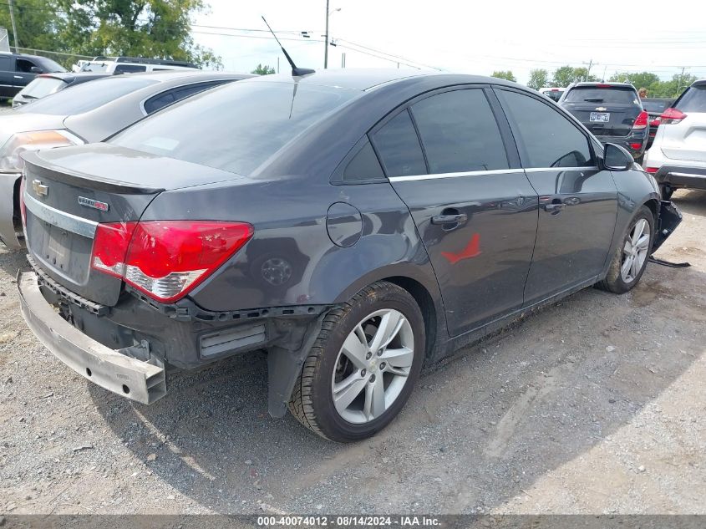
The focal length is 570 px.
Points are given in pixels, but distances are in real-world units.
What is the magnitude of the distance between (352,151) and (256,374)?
4.84ft

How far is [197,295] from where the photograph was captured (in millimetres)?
2045

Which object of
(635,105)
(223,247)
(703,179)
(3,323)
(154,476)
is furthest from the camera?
(635,105)

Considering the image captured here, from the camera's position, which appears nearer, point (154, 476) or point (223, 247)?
point (223, 247)

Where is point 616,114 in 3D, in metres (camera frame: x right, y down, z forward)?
(4.73, -2.70, 10.16)

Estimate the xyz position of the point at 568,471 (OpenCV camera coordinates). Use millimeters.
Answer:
(993, 955, 2604)

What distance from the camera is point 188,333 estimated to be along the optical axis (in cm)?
211

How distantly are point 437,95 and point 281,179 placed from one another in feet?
3.79

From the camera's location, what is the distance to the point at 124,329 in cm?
231

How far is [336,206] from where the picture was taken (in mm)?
2375

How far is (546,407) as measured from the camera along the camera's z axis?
311 cm

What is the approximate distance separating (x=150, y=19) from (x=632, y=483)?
44.7 metres

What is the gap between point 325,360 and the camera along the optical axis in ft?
7.88

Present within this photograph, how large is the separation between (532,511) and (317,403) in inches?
39.6

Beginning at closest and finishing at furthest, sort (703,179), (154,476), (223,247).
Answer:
(223,247)
(154,476)
(703,179)

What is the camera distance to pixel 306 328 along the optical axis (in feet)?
7.67

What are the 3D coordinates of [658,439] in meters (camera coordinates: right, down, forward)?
(1.55, 0.89, 2.87)

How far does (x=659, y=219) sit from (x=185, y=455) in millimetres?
4556

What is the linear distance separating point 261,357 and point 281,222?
136 centimetres

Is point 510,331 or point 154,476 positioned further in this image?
point 510,331

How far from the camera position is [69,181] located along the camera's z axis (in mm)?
2314

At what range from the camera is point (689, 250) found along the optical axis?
6191 mm

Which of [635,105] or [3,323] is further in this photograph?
[635,105]
